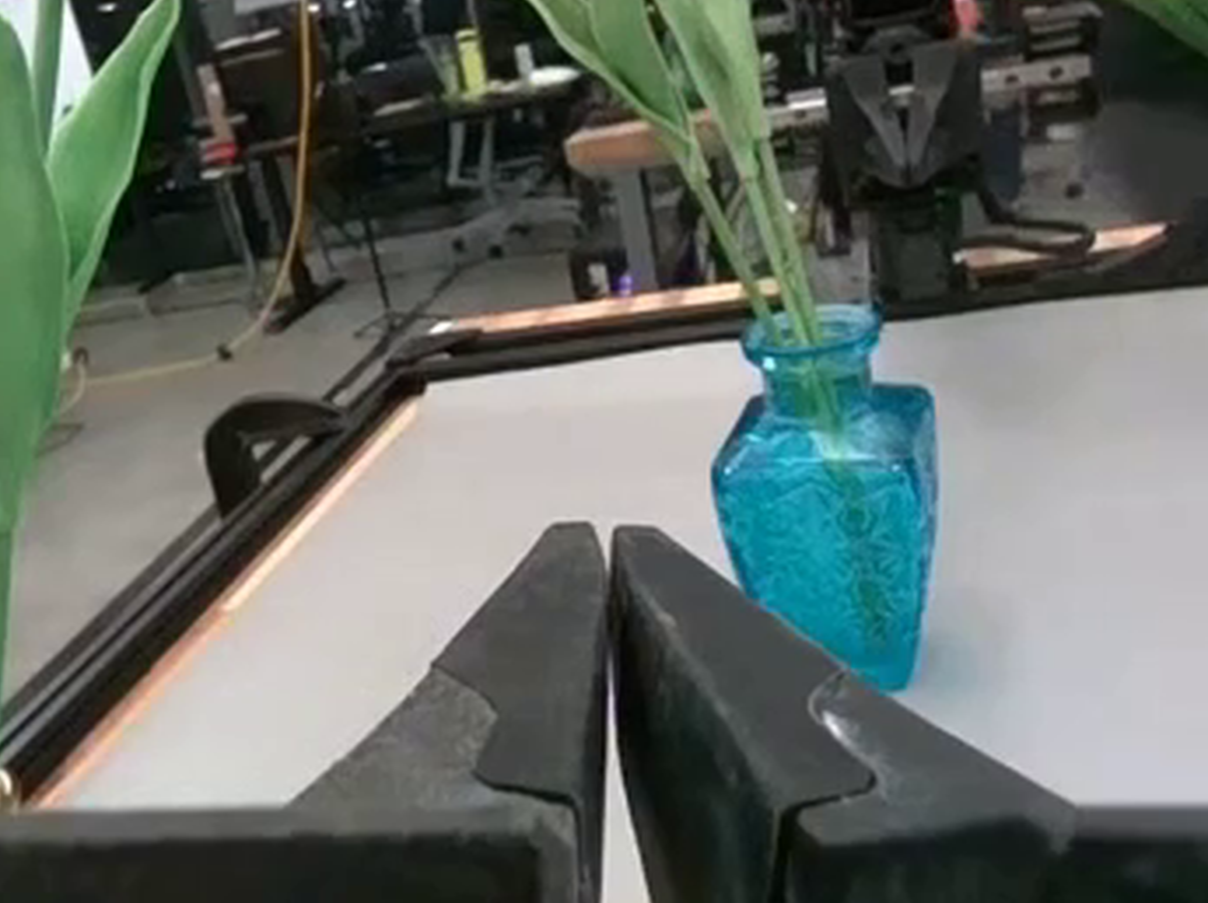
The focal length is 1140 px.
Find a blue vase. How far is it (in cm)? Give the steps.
Location: (824, 467)
Endpoints: (715, 486), (931, 501)
Span in pixels = sqrt((931 - 715)^2 + (501 - 486)^2) = 217 px
True span ≈ 6.8 cm
Depth = focal length * true span / span in pixels = 1140 * 6.8 / 217 = 35.7 cm
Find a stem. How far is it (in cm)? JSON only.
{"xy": [1, 533], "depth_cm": 22.2}
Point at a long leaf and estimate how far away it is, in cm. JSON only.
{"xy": [92, 145], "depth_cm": 22.3}
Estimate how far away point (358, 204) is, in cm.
497.6
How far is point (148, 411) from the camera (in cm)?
400.2
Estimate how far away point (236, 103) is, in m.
4.612
